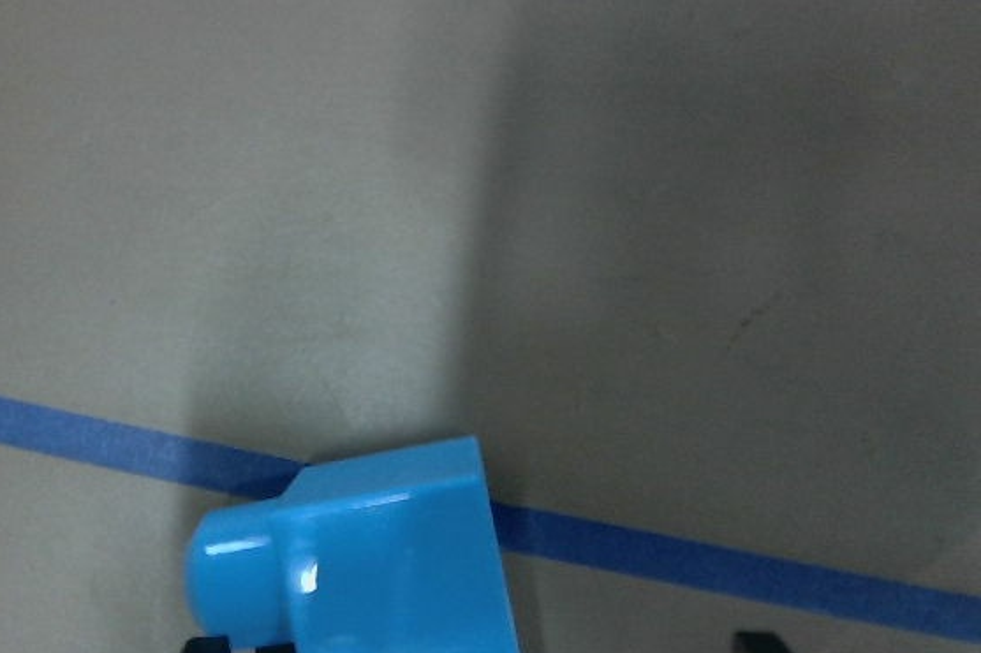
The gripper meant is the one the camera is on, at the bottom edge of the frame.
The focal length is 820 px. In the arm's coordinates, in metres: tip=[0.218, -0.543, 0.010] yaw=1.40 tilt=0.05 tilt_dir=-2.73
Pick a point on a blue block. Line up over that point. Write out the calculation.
Blue block: at (368, 567)
Spot straight below the gripper: (485, 644)
Offset right in the picture ≈ -0.019 m
Offset up in the picture ≈ 0.024 m
Picture right, in the arm's axes = (cos(yaw), sin(yaw)) = (cos(1.40), sin(1.40)) = (0.170, 0.985)
Picture up, in the arm's axes = (-sin(yaw), cos(yaw)) = (-0.985, 0.170)
Move = offset right × picture right + offset up × picture up = -0.019 × (0.170, 0.985) + 0.024 × (-0.985, 0.170) = (-0.027, -0.015) m
Goal = tip + move = (0.218, -0.543) + (-0.027, -0.015) = (0.191, -0.558) m
Distance to move = √((-0.027)² + (-0.015)²) = 0.031 m
Lined up to begin with (within 0.02 m)? 0.031 ≥ 0.02, so no
